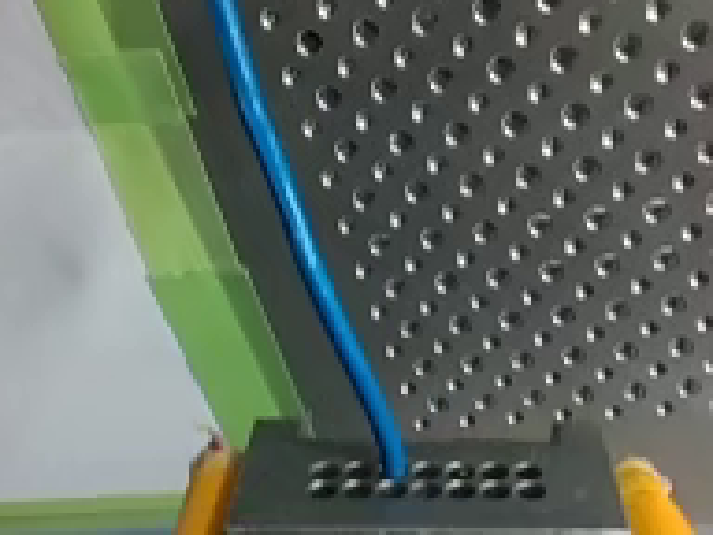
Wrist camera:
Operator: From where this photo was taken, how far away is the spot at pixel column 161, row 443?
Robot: 51.8 cm
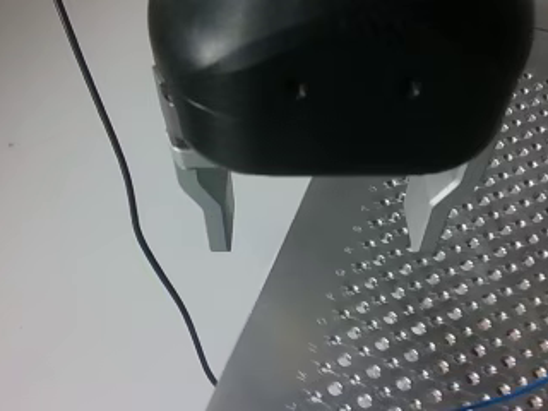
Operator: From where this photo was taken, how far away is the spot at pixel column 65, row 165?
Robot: 44.7 cm
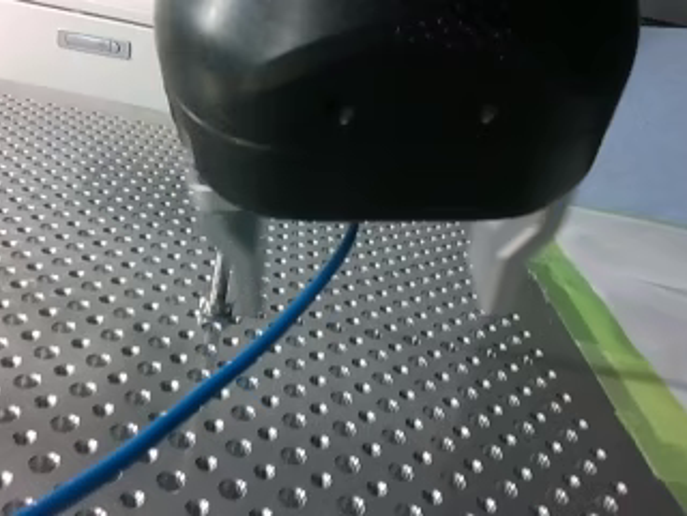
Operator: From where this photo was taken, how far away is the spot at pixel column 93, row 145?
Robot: 51.4 cm
